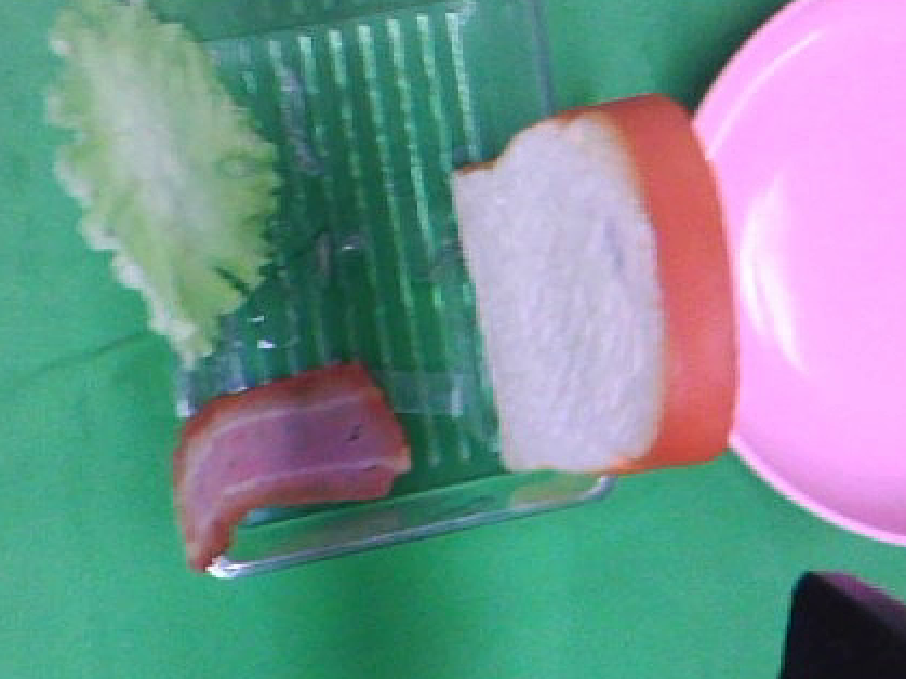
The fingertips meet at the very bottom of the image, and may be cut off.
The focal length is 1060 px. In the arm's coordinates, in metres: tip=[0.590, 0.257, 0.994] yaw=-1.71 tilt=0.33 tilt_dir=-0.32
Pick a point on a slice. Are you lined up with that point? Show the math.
Slice: pixel (591, 225)
Spot straight below the gripper: (293, 439)
Error right in the image ≈ 0.074 m
Error up in the image ≈ 0.066 m
Image right, in the arm's axes = (cos(yaw), sin(yaw)) = (cos(-1.71), sin(-1.71)) = (-0.139, -0.990)
Image up, in the arm's axes = (-sin(yaw), cos(yaw)) = (0.990, -0.139)
Move = error right × image right + error up × image up = 0.074 × (-0.139, -0.990) + 0.066 × (0.990, -0.139) = (0.055, -0.082) m
Target = tip + move = (0.590, 0.257) + (0.055, -0.082) = (0.645, 0.175) m
Distance to move = √(0.055² + (-0.082)²) = 0.099 m
Lined up (within 0.02 m)? 0.099 ≥ 0.02, so no
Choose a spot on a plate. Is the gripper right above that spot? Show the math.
Plate: pixel (874, 130)
Spot straight below the gripper: (293, 439)
Error right in the image ≈ 0.209 m
Error up in the image ≈ 0.114 m
Image right, in the arm's axes = (cos(yaw), sin(yaw)) = (cos(-1.71), sin(-1.71)) = (-0.139, -0.990)
Image up, in the arm's axes = (-sin(yaw), cos(yaw)) = (0.990, -0.139)
Move = error right × image right + error up × image up = 0.209 × (-0.139, -0.990) + 0.114 × (0.990, -0.139) = (0.084, -0.223) m
Target = tip + move = (0.590, 0.257) + (0.084, -0.223) = (0.674, 0.034) m
Distance to move = √(0.084² + (-0.223)²) = 0.238 m
Lined up (within 0.02 m)? 0.238 ≥ 0.02, so no
